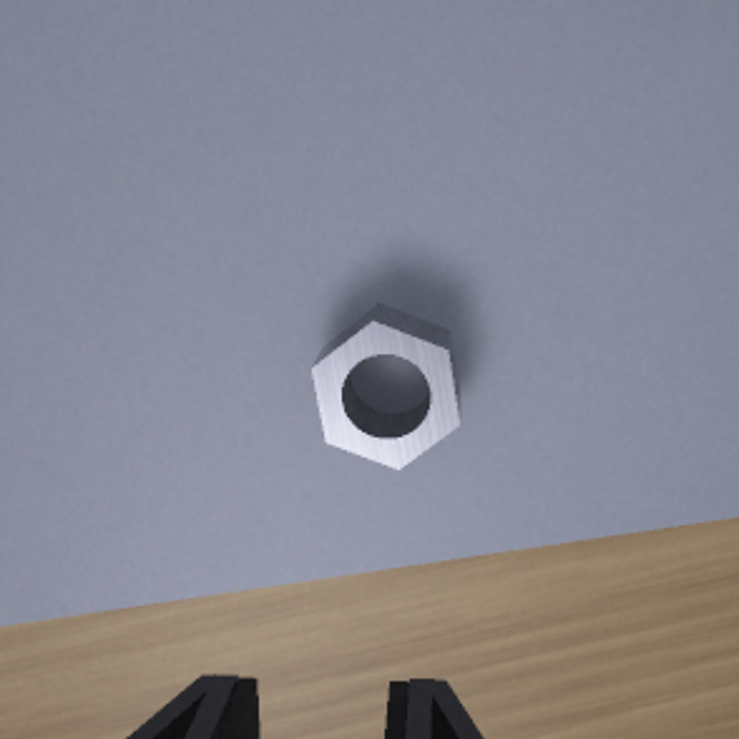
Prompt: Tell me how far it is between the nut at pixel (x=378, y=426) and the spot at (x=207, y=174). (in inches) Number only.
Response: 2.3

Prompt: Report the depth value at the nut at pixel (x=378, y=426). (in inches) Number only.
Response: 7.7

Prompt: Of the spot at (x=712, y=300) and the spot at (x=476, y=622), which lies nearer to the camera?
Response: spot at (x=712, y=300)

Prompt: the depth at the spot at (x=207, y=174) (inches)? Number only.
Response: 7.6

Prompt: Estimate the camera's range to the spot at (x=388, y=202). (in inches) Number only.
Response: 7.5

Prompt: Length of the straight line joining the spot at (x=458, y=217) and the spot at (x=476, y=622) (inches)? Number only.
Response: 3.5

